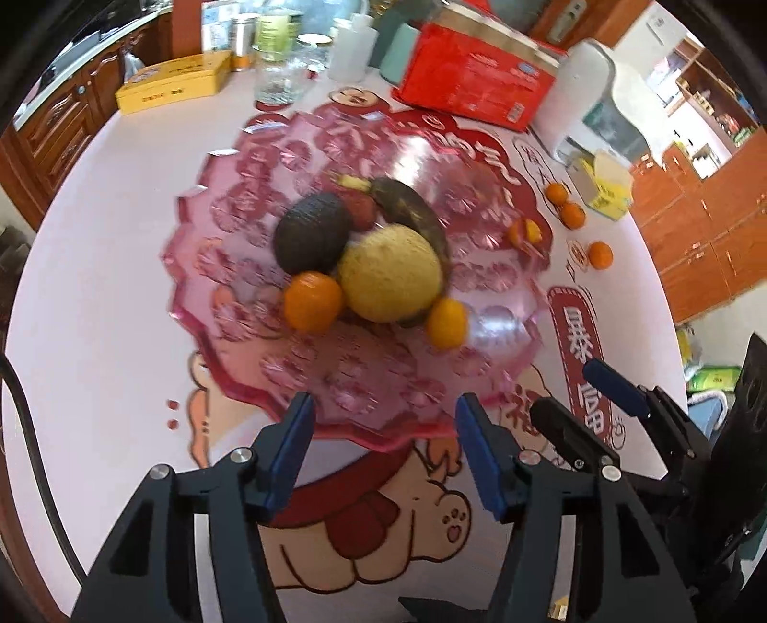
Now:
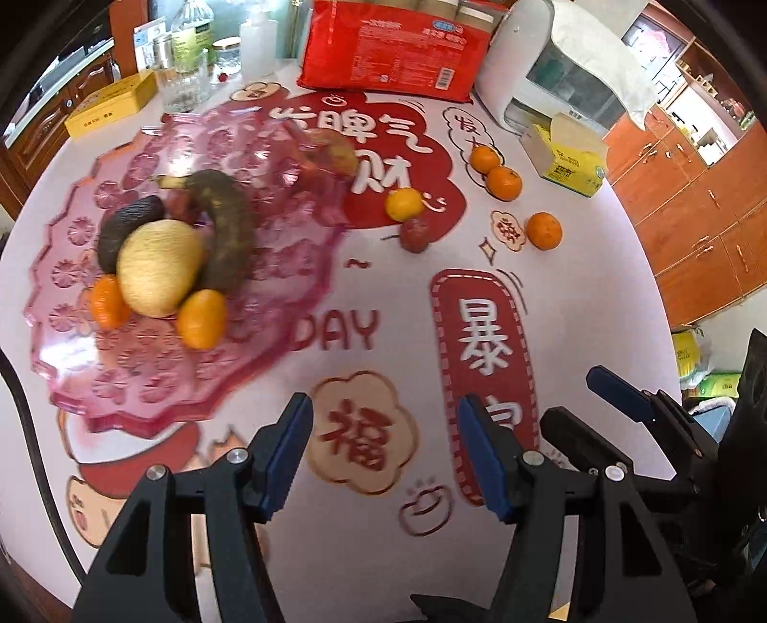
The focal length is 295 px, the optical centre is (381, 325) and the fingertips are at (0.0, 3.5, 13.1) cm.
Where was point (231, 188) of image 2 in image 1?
[422, 202]
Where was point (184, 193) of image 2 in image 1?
[368, 198]
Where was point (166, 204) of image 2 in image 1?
[348, 206]
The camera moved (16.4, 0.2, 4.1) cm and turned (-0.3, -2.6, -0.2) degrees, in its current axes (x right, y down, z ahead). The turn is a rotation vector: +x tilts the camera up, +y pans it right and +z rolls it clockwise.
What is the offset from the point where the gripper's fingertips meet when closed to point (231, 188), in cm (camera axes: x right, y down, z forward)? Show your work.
In image 1: (422, 202)
Lens distortion: too large to triangulate
Depth ≈ 19.3 cm
Right of the camera ≈ -11.9 cm
Down from the camera ≈ -10.8 cm
Offset = (right, down, depth) − fingertips = (-11.9, -10.8, 19.3) − (0.0, 3.5, 13.1) = (-11.9, -14.3, 6.2) cm
Is that point where the fingertips would close? no
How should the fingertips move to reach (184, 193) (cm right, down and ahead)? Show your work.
In image 1: (368, 198)
Lens distortion: too large to triangulate
Depth ≈ 18.8 cm
Right of the camera ≈ -16.5 cm
Down from the camera ≈ -11.0 cm
Offset = (right, down, depth) − fingertips = (-16.5, -11.0, 18.8) − (0.0, 3.5, 13.1) = (-16.5, -14.5, 5.7) cm
Is that point where the fingertips would close? no
